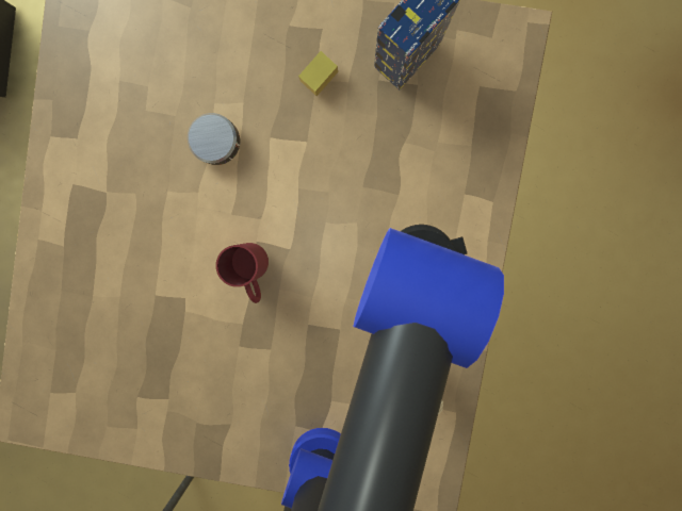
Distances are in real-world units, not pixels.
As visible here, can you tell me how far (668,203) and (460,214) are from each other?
125.0 centimetres

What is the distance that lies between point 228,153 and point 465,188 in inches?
16.26

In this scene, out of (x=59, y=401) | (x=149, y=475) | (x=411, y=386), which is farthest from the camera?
(x=149, y=475)

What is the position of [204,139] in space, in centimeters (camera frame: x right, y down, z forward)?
(-23.3, -19.6, 80.8)

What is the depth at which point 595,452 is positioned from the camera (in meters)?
1.73

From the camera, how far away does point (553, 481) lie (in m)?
1.74

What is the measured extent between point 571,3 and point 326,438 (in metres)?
1.64

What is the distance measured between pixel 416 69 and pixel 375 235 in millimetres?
289

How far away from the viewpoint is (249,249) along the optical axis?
76.0 cm

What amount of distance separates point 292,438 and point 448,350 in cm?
59.8

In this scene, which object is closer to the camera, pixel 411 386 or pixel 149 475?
pixel 411 386

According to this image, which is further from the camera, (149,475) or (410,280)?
(149,475)

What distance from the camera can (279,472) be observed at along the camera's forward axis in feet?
2.88

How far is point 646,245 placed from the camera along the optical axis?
167.3 cm

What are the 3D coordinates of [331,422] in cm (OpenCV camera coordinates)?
(-1.7, 30.4, 86.8)

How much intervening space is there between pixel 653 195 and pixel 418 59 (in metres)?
1.34

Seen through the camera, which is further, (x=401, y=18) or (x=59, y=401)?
(x=59, y=401)

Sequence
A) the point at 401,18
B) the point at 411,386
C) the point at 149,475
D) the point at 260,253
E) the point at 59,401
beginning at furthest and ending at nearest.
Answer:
the point at 149,475
the point at 59,401
the point at 260,253
the point at 401,18
the point at 411,386

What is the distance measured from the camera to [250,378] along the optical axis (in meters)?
0.87

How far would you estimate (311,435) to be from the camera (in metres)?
0.84

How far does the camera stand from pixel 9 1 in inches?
66.82

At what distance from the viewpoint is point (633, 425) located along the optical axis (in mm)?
1716

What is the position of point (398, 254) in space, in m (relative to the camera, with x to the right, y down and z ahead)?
(0.043, 0.000, 0.360)
